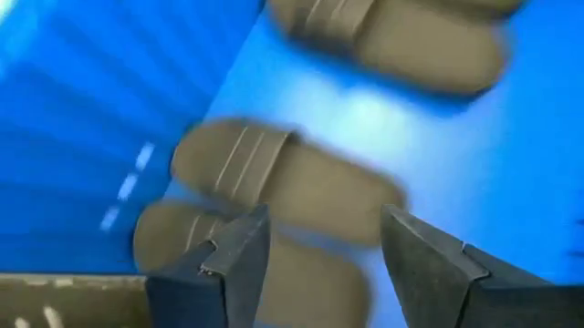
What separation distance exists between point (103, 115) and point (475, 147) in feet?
1.141

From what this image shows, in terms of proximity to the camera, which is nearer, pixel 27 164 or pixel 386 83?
pixel 27 164

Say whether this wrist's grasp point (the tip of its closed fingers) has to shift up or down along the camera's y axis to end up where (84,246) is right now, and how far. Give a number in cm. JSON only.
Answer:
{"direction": "down", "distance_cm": 4.6}

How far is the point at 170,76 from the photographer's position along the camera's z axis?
0.895ft

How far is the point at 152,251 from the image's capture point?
10.57 inches

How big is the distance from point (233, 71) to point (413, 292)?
32.9 cm

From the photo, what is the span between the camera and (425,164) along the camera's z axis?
31.0cm

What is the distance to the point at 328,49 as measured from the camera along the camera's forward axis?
1.021 ft

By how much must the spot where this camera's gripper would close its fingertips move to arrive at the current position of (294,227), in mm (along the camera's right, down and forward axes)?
(-10, 38, 169)

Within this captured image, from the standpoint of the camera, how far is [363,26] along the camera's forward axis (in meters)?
0.281

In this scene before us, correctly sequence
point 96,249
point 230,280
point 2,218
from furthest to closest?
point 96,249, point 2,218, point 230,280

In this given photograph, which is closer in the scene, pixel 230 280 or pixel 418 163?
pixel 230 280

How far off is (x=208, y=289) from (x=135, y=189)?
0.857 feet

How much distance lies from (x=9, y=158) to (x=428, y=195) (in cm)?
33.2

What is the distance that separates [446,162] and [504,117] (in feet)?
0.253

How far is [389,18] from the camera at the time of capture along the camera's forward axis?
297 mm

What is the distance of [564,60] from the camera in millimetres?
312

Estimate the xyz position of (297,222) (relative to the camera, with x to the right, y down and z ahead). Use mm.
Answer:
(3, 53, 277)

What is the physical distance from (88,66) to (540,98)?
413 mm

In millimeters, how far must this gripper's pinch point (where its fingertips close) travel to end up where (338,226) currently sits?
169

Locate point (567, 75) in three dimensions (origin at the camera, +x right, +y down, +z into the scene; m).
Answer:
(0.287, -0.097, 0.308)

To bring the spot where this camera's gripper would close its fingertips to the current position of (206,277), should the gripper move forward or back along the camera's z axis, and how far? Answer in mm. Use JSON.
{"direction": "back", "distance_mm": 53}

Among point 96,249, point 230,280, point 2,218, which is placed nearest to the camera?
point 230,280

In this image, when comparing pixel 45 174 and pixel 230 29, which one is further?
pixel 230 29

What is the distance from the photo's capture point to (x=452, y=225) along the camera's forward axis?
0.290 m

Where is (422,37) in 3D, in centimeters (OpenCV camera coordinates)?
(12.7, -12.8, 29.0)

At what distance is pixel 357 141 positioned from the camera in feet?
1.055
